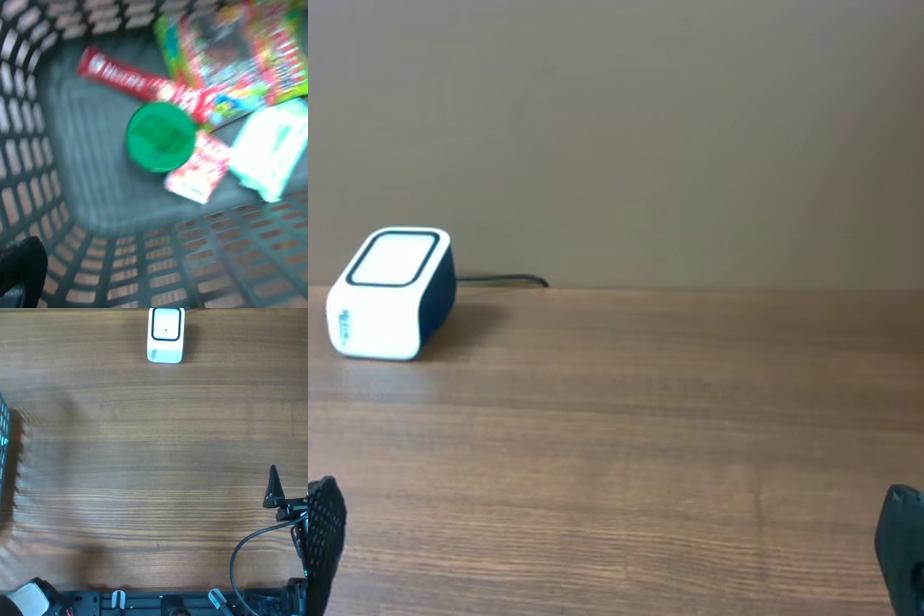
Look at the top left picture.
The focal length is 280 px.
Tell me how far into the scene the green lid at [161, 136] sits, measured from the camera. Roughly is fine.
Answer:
Around 26 cm.
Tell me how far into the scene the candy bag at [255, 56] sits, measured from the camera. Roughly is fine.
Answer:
Around 32 cm.
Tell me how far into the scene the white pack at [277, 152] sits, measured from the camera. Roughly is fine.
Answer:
Around 34 cm.
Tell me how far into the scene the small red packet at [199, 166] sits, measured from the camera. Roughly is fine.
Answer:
Around 32 cm.
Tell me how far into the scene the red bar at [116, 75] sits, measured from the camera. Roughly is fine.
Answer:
Around 31 cm.
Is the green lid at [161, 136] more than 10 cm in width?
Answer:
no
